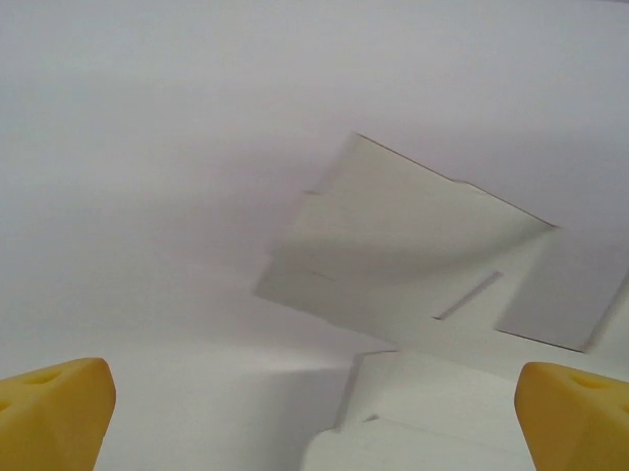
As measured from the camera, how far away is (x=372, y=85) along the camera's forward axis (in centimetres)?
39.2

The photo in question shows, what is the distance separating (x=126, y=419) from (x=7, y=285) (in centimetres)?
11.7

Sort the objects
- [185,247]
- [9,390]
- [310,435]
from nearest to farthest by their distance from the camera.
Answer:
1. [9,390]
2. [310,435]
3. [185,247]

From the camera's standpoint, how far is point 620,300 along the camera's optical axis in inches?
13.41

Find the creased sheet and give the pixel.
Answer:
(400,243)

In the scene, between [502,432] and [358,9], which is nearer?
[502,432]

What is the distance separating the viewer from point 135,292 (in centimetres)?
27.0

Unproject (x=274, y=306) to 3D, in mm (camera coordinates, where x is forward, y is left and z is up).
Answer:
(284, 28, -50)

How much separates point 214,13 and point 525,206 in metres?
0.351

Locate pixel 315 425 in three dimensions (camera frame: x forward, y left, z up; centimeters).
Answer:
(25.6, 0.0, -12.1)

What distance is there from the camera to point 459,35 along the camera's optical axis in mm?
451

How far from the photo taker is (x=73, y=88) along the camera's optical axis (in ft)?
1.077

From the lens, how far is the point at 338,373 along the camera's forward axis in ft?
0.894

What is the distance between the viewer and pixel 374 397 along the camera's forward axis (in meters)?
0.269

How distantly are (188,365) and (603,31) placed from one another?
62.0 cm

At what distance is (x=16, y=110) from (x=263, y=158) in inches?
7.65

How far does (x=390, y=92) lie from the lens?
393 millimetres

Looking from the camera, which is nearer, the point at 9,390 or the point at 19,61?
the point at 9,390
